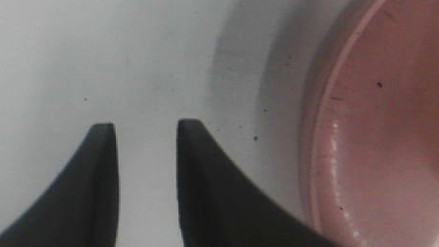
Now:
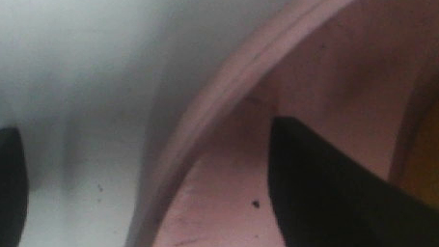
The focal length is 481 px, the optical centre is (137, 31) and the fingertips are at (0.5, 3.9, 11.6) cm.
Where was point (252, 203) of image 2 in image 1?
[377, 83]
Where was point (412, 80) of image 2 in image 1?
out of view
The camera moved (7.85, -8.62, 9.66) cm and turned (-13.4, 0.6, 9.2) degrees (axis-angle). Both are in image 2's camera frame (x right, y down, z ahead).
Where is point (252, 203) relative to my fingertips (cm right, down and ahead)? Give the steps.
Match in image 1: (377, 83)
Lens distortion: small
Corrected for the turn = (377, 83) rotated by (13.4, -0.6, -9.2) degrees = (370, -69)
Shift in y = -69 − 203 = -272 px
Pixels from centre = -69 − 31 = -100 px
Depth = (focal length × move down − pixels from centre × move ahead) ÷ shift = (481 × (-8.62) − (-100) × 9.66) ÷ (-272) = (-4146.22 − (-966)) ÷ (-272) = -3180.22 ÷ (-272) = 11.7 cm
Right of the camera = (x − centre x) × depth ÷ focal length = (252 − 137) × 11.7 ÷ 481 = 2.8 cm
Down from the camera = (y − centre y) × depth ÷ focal length = (203 − 31) × 11.7 ÷ 481 = 4.2 cm
Offset = (right, down, depth) − fingertips = (2.8, 4.2, 11.7) − (0.5, 3.9, 11.6) = (2.3, 0.3, 0.1) cm
Between the fingers? maybe
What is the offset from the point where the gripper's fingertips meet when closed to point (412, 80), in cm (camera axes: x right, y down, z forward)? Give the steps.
Match in image 1: out of view, so can't triangulate
Depth by eye ≈ 12.2 cm
Right of the camera = (x − centre x) × depth ÷ focal length = (412 − 137) × 12.2 ÷ 481 = 7.0 cm
Down from the camera = (y − centre y) × depth ÷ focal length = (80 − 31) × 12.2 ÷ 481 = 1.2 cm
Offset = (right, down, depth) − fingertips = (7.0, 1.2, 12.2) − (0.5, 3.9, 11.6) = (6.5, -2.7, 0.6) cm
Between the fingers? no
